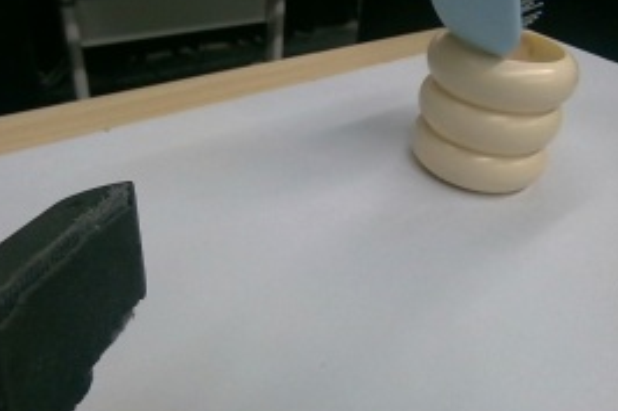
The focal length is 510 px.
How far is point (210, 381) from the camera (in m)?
0.22
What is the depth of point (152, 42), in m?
2.04
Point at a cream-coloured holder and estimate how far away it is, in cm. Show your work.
Pixel: (489, 121)
Opposite edges: (419, 95), (561, 122)
Apparent size = sqrt((561 - 419)^2 + (122 - 95)^2) = 145 px
Real size: about 9.7 cm
Depth = focal length * real size / apparent size = 510 * 9.7 / 145 = 34.1 cm
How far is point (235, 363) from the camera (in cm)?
23.0
